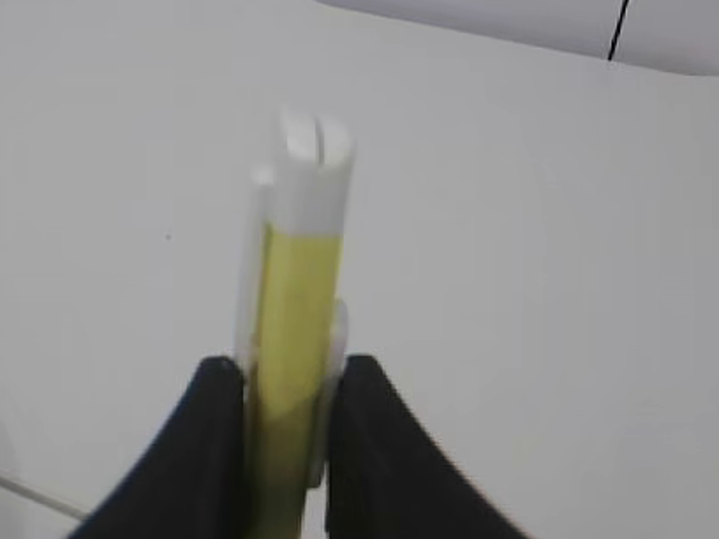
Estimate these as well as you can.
- 3D distance between the surface at x=242, y=388 and the surface at x=134, y=531: 0.032 metres
- 3D distance between the surface at x=448, y=481 and the surface at x=296, y=147: 0.039 metres
- 3D distance between the surface at x=62, y=173 and the surface at x=515, y=208: 0.267 metres
- the surface at x=448, y=481 camera distance: 0.088 metres
- distance to the surface at x=214, y=247 minus distance to the surface at x=296, y=147: 0.354 metres
- farther item, the surface at x=134, y=531 vs the surface at x=242, y=388: the surface at x=242, y=388
- the surface at x=62, y=173 range from camera: 0.497 metres
- the surface at x=515, y=208 depth estimate: 0.512 metres
